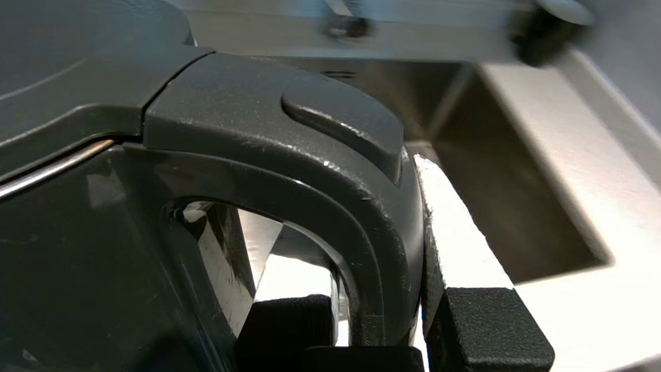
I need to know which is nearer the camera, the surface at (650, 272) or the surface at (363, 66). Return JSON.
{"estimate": "surface at (650, 272)"}
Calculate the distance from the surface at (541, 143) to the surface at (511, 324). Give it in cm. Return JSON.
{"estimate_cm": 56.6}
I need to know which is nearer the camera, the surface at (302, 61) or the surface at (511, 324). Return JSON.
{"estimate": "surface at (511, 324)"}
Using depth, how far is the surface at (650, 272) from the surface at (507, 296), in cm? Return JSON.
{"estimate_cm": 52.2}
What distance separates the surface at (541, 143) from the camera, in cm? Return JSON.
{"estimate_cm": 54.7}
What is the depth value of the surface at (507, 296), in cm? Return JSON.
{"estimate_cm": 7.3}
